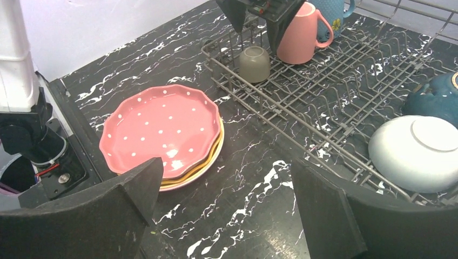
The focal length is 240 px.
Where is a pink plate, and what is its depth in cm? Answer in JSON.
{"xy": [162, 124], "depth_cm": 40.4}
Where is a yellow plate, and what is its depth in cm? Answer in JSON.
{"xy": [169, 184], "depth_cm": 35.2}
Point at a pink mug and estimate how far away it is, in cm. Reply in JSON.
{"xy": [300, 42], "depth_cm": 47.1}
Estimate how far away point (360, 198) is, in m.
0.078
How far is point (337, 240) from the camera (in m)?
0.086
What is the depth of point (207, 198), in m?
0.368
